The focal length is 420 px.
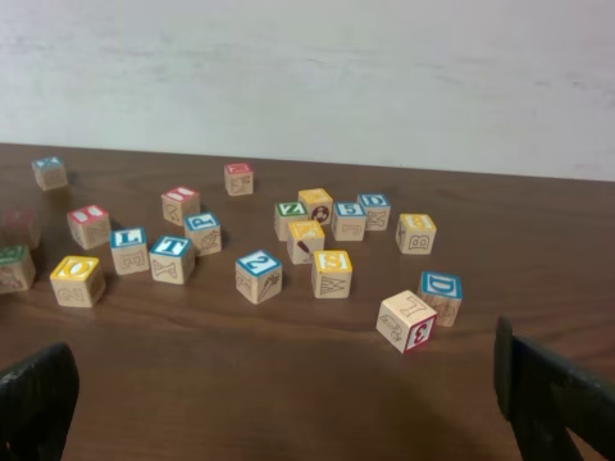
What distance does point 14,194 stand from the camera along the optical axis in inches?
19.00

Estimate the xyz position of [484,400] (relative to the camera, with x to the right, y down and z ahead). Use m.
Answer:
(0.117, 0.113, 0.282)

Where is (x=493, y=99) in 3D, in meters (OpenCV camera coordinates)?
(0.247, -0.174, 0.564)

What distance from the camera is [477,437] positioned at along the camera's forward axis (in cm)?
26.0

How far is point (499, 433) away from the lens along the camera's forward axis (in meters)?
0.263

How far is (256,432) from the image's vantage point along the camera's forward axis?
0.829 feet

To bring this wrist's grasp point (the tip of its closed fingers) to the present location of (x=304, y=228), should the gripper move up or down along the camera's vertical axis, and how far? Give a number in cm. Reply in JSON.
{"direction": "up", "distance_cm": 3.6}

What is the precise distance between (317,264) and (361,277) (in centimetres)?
5.7

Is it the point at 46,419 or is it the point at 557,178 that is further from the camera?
the point at 557,178

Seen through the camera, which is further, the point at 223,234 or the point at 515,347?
the point at 223,234

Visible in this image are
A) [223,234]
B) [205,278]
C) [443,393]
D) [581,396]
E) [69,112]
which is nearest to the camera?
[581,396]

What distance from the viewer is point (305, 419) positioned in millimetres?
262

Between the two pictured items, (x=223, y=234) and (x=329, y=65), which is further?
(x=329, y=65)

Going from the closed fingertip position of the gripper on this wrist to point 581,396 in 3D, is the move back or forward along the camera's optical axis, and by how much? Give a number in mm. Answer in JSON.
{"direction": "back", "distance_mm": 21}

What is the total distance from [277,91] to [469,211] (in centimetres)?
29.2

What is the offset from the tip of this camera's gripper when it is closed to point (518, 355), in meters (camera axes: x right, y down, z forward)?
(0.051, -0.008, -0.004)

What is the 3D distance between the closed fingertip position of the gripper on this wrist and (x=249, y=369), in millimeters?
210

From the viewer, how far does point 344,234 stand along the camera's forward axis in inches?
17.14

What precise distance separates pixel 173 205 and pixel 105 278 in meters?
0.106

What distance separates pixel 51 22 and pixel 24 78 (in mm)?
94

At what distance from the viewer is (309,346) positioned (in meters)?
0.312

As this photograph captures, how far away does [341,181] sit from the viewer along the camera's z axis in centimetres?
55.6

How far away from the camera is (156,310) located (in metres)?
0.333

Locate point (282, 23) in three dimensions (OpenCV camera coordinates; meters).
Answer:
(-0.032, -0.260, 0.518)

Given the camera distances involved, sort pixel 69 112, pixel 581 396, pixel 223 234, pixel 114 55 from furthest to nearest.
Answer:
pixel 69 112 → pixel 114 55 → pixel 223 234 → pixel 581 396

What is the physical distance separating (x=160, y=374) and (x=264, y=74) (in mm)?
410

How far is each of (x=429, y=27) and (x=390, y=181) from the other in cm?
19.5
